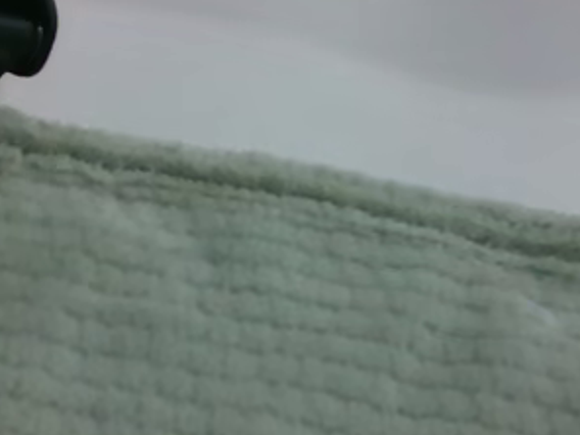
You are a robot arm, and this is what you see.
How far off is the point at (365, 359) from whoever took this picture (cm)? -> 27 centimeters
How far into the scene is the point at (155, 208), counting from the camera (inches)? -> 12 inches
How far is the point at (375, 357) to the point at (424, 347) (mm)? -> 13 millimeters
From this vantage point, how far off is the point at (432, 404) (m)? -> 0.27 meters
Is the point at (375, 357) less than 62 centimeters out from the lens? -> Yes
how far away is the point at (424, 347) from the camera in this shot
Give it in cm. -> 28 centimeters
